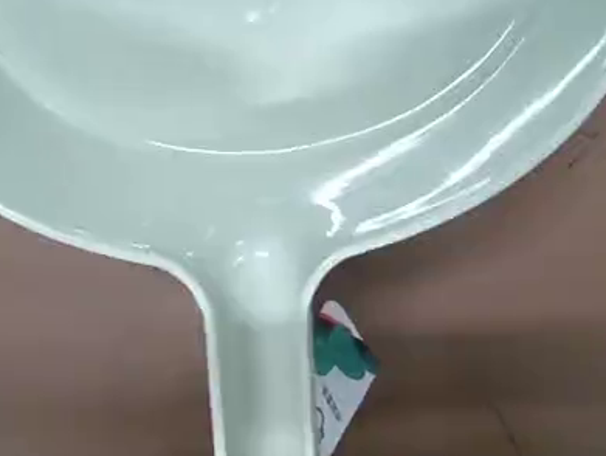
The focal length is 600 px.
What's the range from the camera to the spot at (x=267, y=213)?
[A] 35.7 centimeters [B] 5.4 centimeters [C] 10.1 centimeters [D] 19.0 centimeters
D
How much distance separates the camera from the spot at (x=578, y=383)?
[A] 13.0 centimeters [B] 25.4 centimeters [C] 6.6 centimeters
B
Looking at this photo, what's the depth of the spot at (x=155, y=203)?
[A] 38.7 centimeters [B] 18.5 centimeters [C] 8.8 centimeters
B
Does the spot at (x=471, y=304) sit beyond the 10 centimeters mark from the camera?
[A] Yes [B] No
A
